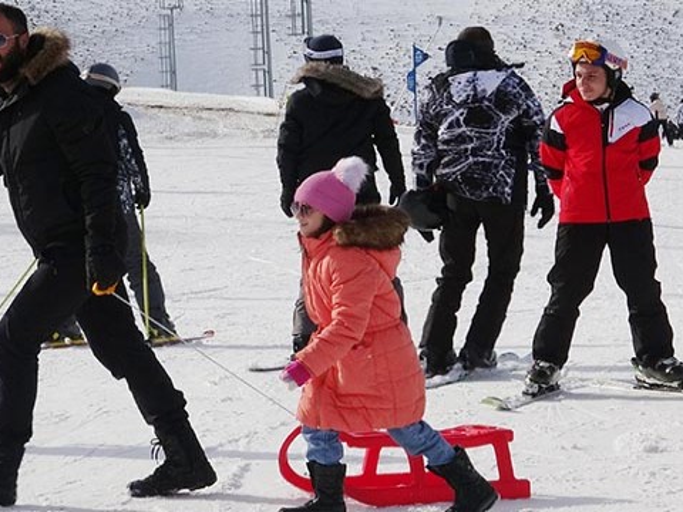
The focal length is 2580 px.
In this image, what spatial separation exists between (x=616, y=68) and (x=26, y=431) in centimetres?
362

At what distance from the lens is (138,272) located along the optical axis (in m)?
16.0

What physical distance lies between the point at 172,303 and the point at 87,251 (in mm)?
11658

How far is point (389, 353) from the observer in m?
8.01

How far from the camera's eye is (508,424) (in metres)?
11.0

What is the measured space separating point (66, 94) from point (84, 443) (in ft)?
9.28

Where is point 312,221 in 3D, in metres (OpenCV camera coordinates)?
(-0.09, -0.11, 8.02)

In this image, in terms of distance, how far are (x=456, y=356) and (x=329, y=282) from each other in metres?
5.51

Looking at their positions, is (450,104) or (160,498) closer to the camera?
(160,498)

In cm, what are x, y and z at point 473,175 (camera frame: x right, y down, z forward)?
(64, -39, 1249)

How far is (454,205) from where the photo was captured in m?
12.7

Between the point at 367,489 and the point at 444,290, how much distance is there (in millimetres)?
4140

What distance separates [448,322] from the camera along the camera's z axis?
42.6ft

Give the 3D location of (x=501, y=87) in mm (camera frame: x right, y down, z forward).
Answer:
(772, -813, 12413)

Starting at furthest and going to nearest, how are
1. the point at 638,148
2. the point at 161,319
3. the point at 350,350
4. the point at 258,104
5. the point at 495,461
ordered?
the point at 258,104, the point at 161,319, the point at 638,148, the point at 495,461, the point at 350,350

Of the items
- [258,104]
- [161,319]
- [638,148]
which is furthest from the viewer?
[258,104]

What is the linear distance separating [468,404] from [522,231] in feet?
4.54

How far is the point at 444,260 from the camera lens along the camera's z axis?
12968mm

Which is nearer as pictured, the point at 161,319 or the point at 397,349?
the point at 397,349

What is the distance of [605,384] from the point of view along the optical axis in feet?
40.7

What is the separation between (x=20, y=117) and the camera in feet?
27.9

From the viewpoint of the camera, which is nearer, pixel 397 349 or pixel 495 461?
pixel 397 349

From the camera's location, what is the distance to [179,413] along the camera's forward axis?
29.7 feet
